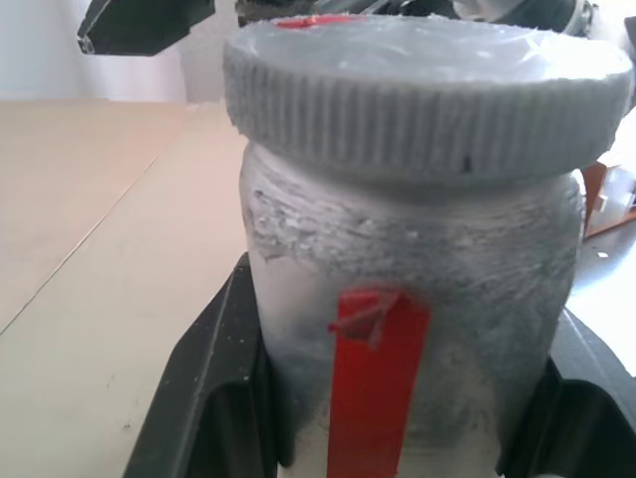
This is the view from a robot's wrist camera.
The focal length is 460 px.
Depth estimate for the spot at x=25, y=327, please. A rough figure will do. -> 0.30 m.
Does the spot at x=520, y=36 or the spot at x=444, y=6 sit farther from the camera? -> The spot at x=444, y=6.
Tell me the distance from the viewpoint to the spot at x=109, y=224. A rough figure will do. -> 0.40 m.
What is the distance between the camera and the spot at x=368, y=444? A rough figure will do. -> 0.06 m.
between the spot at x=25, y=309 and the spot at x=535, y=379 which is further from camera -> The spot at x=25, y=309.
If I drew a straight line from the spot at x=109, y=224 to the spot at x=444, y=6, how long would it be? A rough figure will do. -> 0.32 m.
